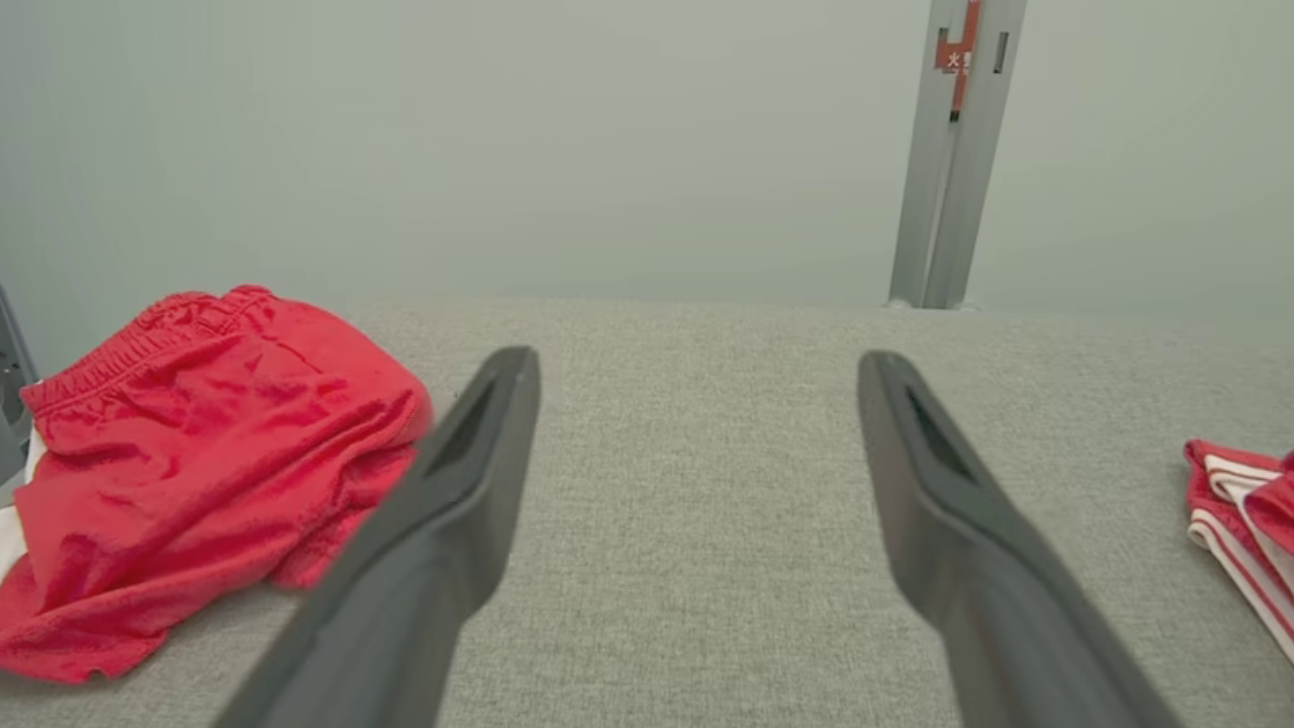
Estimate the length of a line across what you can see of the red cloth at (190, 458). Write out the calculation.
True size ~ 19.2 cm
Endpoints: (20, 673), (311, 308)
Size in the image = sqrt((311 - 20)**2 + (673 - 308)**2) = 467 px
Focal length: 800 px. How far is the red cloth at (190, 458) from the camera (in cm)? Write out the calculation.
Depth = focal length * true size / size in the image = 800 * 19.2 / 467 = 32.9 cm
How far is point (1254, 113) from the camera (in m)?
0.70
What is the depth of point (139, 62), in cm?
73.4
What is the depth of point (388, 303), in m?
0.51
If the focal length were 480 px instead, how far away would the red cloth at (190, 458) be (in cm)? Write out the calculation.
Depth = focal length * true size / size in the image = 480 * 19.2 / 467 = 19.7 cm
